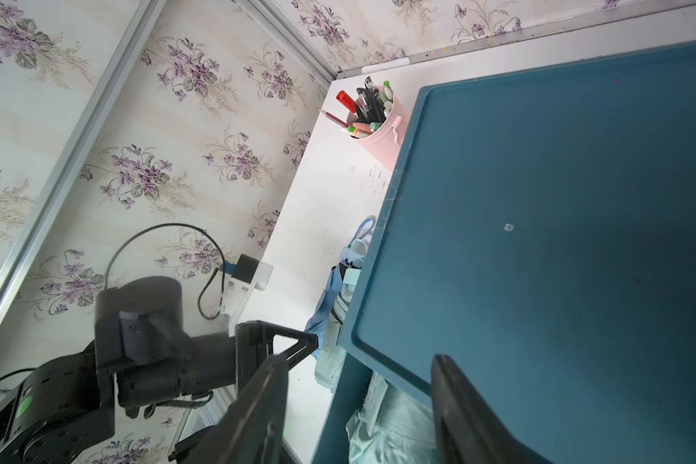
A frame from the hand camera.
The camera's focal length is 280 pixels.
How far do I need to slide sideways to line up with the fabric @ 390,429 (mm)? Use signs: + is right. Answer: 23
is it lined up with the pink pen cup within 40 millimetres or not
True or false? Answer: False
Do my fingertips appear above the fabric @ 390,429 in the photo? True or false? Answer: True
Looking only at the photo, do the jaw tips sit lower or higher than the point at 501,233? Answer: Lower
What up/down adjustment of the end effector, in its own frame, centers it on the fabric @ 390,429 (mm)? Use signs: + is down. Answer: 102
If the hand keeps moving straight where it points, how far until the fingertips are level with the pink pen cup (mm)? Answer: 397
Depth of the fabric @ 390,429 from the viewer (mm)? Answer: 174
